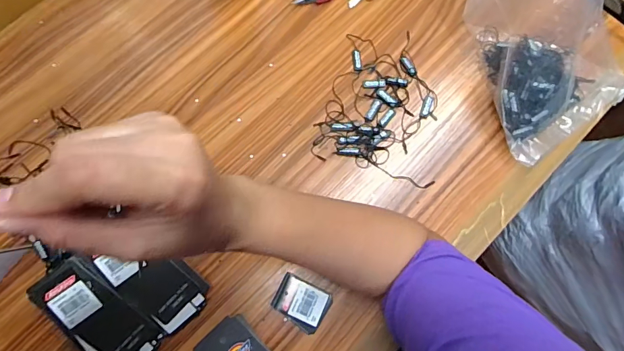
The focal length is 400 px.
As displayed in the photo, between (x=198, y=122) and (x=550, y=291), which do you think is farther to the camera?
(x=550, y=291)

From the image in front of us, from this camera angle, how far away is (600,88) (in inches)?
18.44

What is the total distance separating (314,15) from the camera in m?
0.517

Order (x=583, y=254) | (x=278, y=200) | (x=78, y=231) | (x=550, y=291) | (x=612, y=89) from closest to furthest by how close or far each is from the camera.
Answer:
(x=78, y=231)
(x=278, y=200)
(x=612, y=89)
(x=583, y=254)
(x=550, y=291)

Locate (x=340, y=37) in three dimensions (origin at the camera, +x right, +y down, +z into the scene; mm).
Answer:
(37, -177, 508)

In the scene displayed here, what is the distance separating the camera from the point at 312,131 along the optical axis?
0.479 meters

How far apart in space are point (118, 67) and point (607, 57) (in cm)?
60.8

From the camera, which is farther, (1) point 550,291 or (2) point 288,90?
(1) point 550,291

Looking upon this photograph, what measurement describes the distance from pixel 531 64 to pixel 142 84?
1.541 feet

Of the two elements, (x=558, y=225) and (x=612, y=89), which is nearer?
(x=612, y=89)

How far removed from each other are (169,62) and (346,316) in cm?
37.1

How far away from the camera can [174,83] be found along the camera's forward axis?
1.645ft

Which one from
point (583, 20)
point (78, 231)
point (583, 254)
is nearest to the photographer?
point (78, 231)

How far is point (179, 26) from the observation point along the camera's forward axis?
0.521m

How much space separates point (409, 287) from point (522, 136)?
24.1cm

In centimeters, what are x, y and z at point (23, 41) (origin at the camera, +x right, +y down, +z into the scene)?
(-36.4, -17.0, 52.4)

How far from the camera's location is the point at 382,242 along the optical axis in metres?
0.326

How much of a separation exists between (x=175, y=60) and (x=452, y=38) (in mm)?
353

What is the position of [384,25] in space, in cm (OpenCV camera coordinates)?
(9.5, -19.5, 51.0)

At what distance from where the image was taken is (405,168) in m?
0.465

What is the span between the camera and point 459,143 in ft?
1.537

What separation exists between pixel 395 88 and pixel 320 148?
0.121 metres

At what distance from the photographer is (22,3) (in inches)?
21.18
